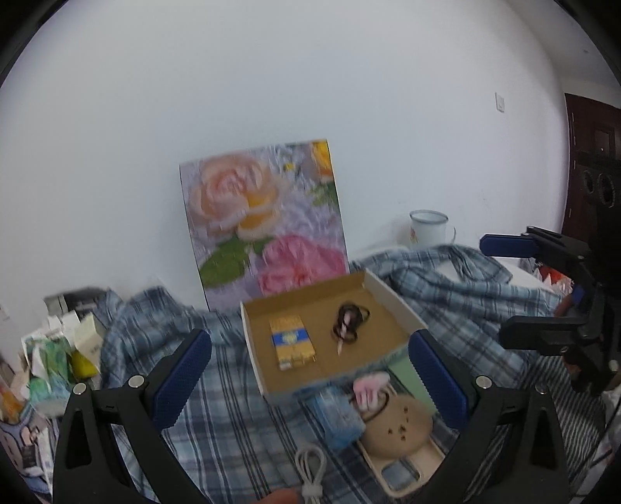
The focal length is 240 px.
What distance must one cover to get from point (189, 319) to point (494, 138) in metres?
1.202

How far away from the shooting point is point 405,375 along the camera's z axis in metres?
0.268

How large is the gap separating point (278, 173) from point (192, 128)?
0.661ft

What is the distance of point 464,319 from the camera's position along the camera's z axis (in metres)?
0.332

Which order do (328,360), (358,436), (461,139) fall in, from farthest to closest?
1. (461,139)
2. (328,360)
3. (358,436)

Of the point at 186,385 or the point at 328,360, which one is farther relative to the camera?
the point at 328,360

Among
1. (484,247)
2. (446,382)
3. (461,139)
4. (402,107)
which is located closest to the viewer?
(446,382)

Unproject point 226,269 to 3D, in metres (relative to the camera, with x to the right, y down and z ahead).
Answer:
(-0.156, 0.014, 0.425)

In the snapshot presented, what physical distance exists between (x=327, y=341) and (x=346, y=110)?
1.616ft

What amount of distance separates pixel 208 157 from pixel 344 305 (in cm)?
36.1

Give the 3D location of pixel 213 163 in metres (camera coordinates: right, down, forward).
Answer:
(-0.179, -0.183, 0.391)

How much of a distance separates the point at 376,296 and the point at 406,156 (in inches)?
16.33

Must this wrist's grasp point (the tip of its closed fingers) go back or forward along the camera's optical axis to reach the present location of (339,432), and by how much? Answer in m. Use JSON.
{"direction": "forward", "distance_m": 0.059}

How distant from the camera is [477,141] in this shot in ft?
2.153

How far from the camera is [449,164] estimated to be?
64.2 centimetres

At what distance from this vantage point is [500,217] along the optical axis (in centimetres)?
87.1

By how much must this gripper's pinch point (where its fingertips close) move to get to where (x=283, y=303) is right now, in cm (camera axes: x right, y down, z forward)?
(-4.6, 3.7, 27.7)

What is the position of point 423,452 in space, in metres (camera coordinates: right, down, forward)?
(0.121, 0.204, 0.172)

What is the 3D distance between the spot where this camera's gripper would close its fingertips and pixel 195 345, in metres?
0.063

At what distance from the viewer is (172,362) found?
76 mm

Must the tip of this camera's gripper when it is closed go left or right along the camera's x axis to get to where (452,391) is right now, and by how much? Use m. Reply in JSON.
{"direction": "right", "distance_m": 0.049}

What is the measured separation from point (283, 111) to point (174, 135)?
22.9 cm

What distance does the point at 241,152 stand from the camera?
40.2 centimetres

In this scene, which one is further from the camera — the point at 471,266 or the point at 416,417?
the point at 471,266

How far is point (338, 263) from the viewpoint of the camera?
0.482 m

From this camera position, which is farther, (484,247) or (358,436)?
(358,436)

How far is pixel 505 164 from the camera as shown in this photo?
0.769 meters
